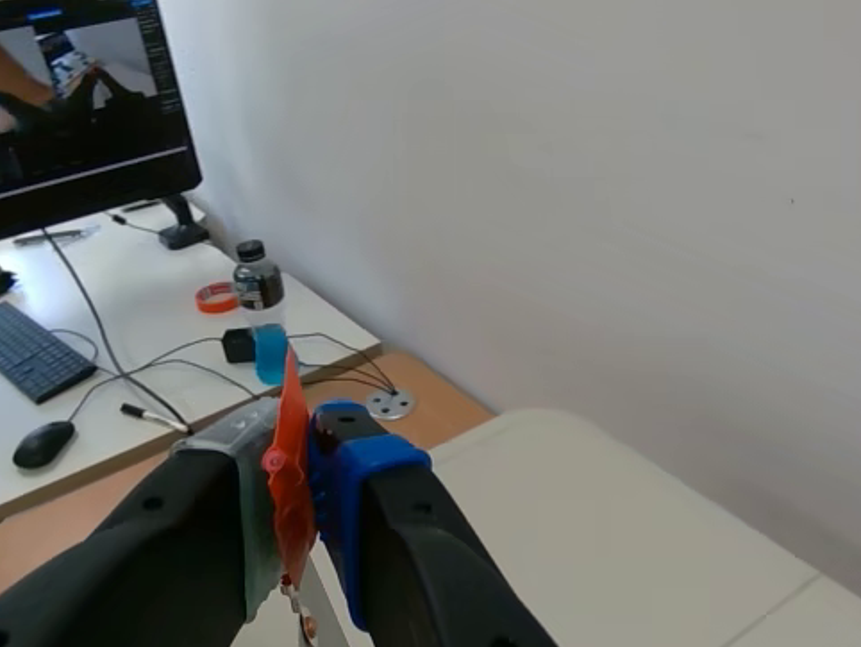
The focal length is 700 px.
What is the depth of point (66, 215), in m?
1.300
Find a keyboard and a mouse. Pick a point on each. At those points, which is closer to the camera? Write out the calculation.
Keyboard: at (22, 351), depth ~ 124.4 cm
Mouse: at (41, 445), depth ~ 99.8 cm
Depths: 99.8 < 124.4
Closer: mouse
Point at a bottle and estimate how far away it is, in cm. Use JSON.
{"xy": [261, 294], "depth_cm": 100.7}
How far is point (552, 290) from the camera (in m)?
0.805
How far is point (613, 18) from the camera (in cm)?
60.6
